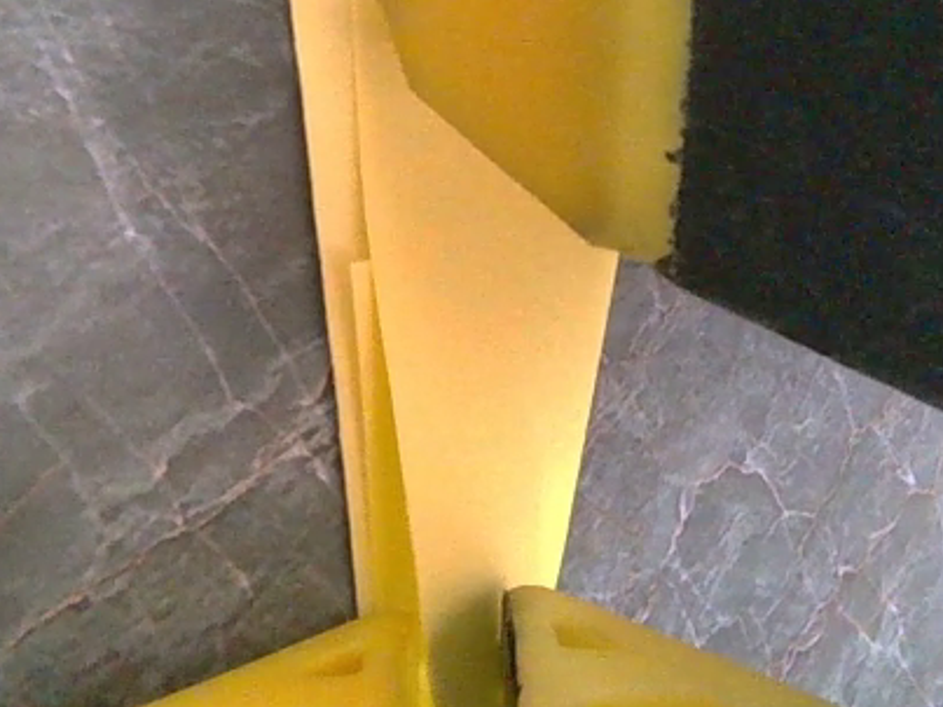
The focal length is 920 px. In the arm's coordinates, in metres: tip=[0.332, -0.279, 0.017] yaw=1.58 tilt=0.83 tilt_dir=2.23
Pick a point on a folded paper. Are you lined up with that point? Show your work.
Folded paper: at (476, 345)
Spot straight below the gripper: (452, 631)
Gap right in the image ≈ 0.004 m
Gap up in the image ≈ 0.030 m
Image right, in the arm's axes = (cos(yaw), sin(yaw)) = (cos(1.58), sin(1.58)) = (-0.009, 1.000)
Image up, in the arm's axes = (-sin(yaw), cos(yaw)) = (-1.000, -0.009)
Move = gap right × image right + gap up × image up = 0.004 × (-0.009, 1.000) + 0.030 × (-1.000, -0.009) = (-0.030, 0.004) m
Goal = tip + move = (0.332, -0.279) + (-0.030, 0.004) = (0.302, -0.275) m
Distance to move = √((-0.030)² + 0.004²) = 0.030 m
Lined up (within 0.02 m)? 0.030 ≥ 0.02, so no
